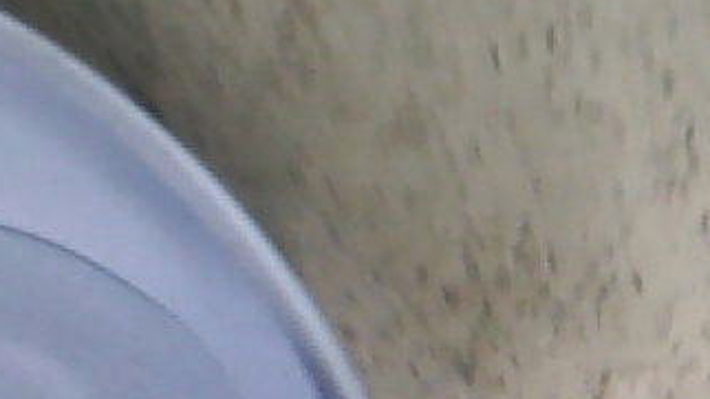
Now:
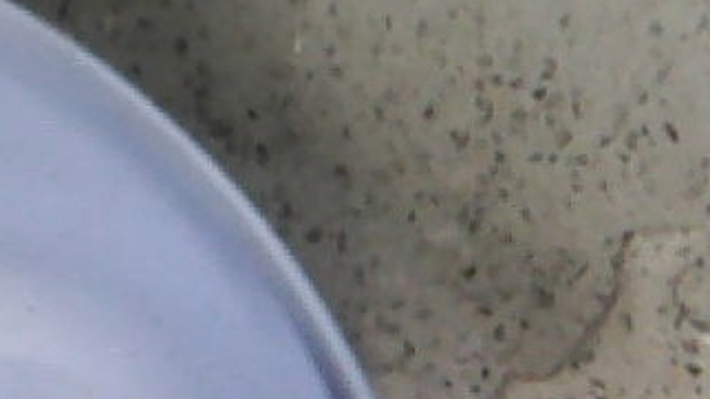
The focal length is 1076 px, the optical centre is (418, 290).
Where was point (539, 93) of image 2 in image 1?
[518, 250]
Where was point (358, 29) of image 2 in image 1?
[351, 201]
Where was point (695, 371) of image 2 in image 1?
out of view
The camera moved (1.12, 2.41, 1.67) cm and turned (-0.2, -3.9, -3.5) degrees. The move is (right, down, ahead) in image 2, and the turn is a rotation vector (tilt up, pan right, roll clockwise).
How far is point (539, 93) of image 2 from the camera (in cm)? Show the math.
Match in image 1: (518, 250)
Lens distortion: small
Corrected for the turn = (518, 250) rotated by (0.2, 3.9, 3.5) degrees = (595, 254)
Parallax in y = 254 − 93 = 161 px
Pixels from centre = 254 − 290 = -36 px
Depth = (focal length × move down − pixels from centre × move ahead) ÷ parallax = (1076 × 2.41 − (-36) × 1.67) ÷ 161 = (2593.16 − (-60.12)) ÷ 161 = 2653.28 ÷ 161 = 16.5 cm
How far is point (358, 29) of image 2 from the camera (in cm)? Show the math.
Match in image 1: (351, 201)
Lens distortion: small
Corrected for the turn = (351, 201) rotated by (0.2, 3.9, 3.5) degrees = (430, 196)
Parallax in y = 196 − 29 = 167 px
Pixels from centre = 196 − 290 = -94 px
Depth = (focal length × move down − pixels from centre × move ahead) ÷ parallax = (1076 × 2.41 − (-94) × 1.67) ÷ 167 = (2593.16 − (-156.98)) ÷ 167 = 2750.14 ÷ 167 = 16.5 cm
